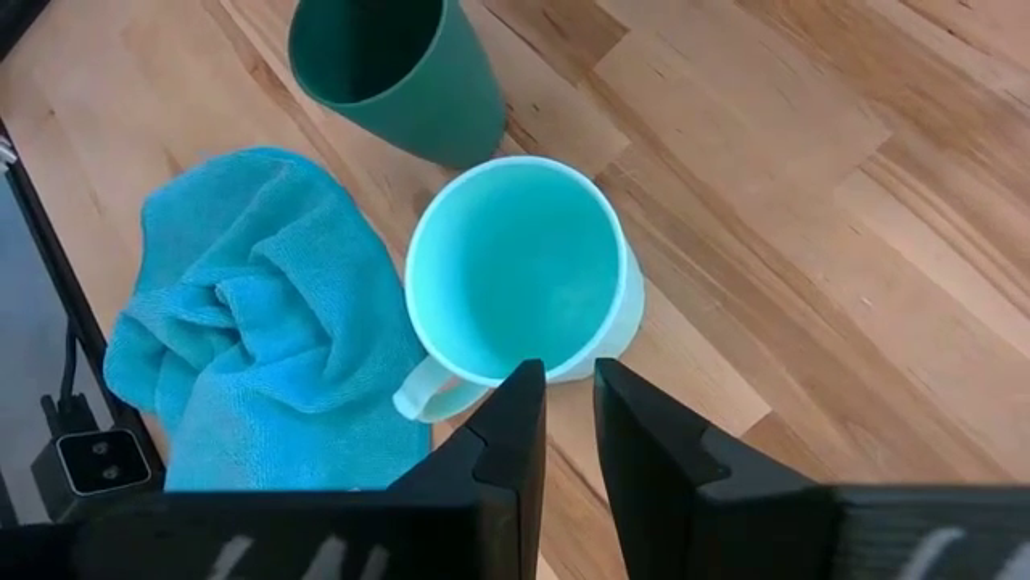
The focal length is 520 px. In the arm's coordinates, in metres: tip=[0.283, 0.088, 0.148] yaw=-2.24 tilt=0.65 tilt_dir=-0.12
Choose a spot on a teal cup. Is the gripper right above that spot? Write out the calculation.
Teal cup: at (388, 57)
Spot straight below the gripper: (665, 385)
Gap right in the image: about -0.126 m
Gap up in the image: about 0.169 m
Image right, in the arm's axes = (cos(yaw), sin(yaw)) = (cos(-2.24), sin(-2.24)) = (-0.620, -0.784)
Image up, in the arm's axes = (-sin(yaw), cos(yaw)) = (0.784, -0.620)
Move = gap right * image right + gap up * image up = -0.126 * (-0.620, -0.784) + 0.169 * (0.784, -0.620) = (0.211, -0.006) m
Target = tip + move = (0.283, 0.088) + (0.211, -0.006) = (0.494, 0.082) m
Distance to move = sqrt(0.211^2 + (-0.006)^2) = 0.211 m
Lined up (within 0.02 m)? 0.211 >= 0.02, so no
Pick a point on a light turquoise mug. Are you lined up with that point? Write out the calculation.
Light turquoise mug: at (523, 281)
Spot straight below the gripper: (665, 385)
Gap right in the image: about -0.068 m
Gap up in the image: about 0.054 m
Image right, in the arm's axes = (cos(yaw), sin(yaw)) = (cos(-2.24), sin(-2.24)) = (-0.620, -0.784)
Image up, in the arm's axes = (-sin(yaw), cos(yaw)) = (0.784, -0.620)
Move = gap right * image right + gap up * image up = -0.068 * (-0.620, -0.784) + 0.054 * (0.784, -0.620) = (0.084, 0.020) m
Target = tip + move = (0.283, 0.088) + (0.084, 0.020) = (0.367, 0.108) m
Distance to move = sqrt(0.084^2 + 0.020^2) = 0.086 m
Lined up (within 0.02 m)? 0.086 >= 0.02, so no
